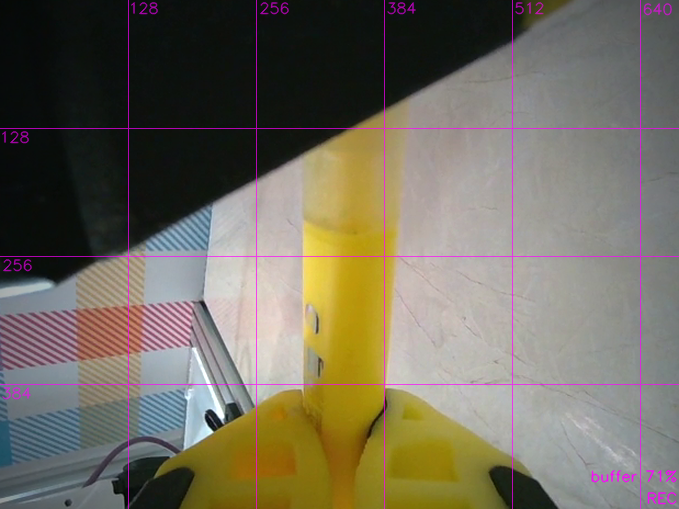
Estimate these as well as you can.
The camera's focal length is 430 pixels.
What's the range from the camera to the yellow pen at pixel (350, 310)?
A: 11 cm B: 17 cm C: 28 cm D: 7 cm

D: 7 cm

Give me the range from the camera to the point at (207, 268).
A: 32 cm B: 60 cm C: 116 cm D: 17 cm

B: 60 cm

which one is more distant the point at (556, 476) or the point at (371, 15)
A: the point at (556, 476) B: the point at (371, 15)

A: the point at (556, 476)

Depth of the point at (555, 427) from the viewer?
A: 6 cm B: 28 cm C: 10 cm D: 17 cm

D: 17 cm

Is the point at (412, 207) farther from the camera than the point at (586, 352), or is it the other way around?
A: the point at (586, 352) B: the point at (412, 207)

B: the point at (412, 207)

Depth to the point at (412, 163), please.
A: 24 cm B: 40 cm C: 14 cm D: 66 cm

A: 24 cm

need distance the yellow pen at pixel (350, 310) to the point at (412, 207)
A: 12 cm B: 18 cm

B: 18 cm

